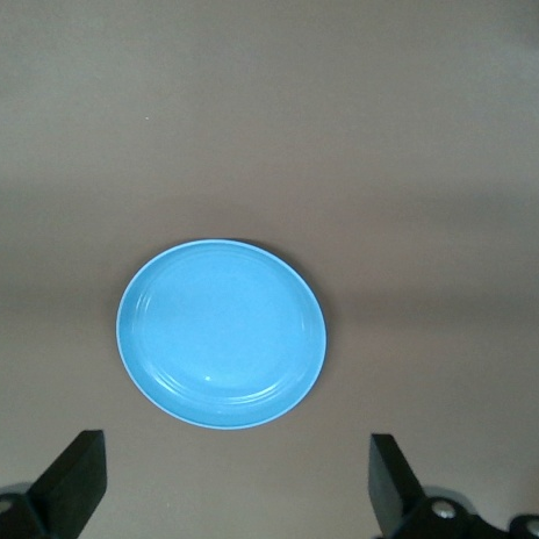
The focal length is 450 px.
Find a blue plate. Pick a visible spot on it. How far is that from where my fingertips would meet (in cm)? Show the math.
Where the fingertips would meet: pixel (241, 444), depth: about 16.4 cm
Blue plate: pixel (220, 325), depth: about 43.9 cm
Forward = object depth - fingertip depth = 43.9 - 16.4 = 27.5 cm
Right of the fingertips: about -3.9 cm
Down from the fingertips: about -1.6 cm
Total distance = sqrt(forward^2 + right^2 + down^2) = sqrt(27.5^2 + (-3.9)^2 + (-1.6)^2) = 27.8 cm
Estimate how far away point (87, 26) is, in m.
0.360
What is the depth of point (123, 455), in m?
0.508
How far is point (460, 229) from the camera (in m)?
0.399
